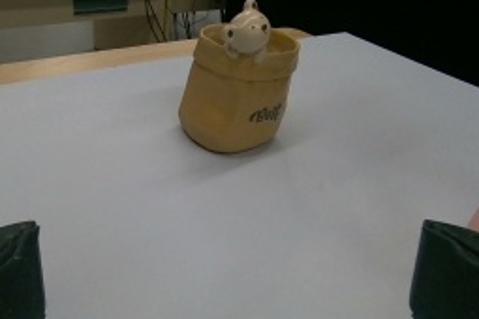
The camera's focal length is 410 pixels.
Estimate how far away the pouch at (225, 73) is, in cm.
30.6
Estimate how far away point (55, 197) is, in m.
0.257
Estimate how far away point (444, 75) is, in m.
0.517
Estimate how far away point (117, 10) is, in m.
1.482
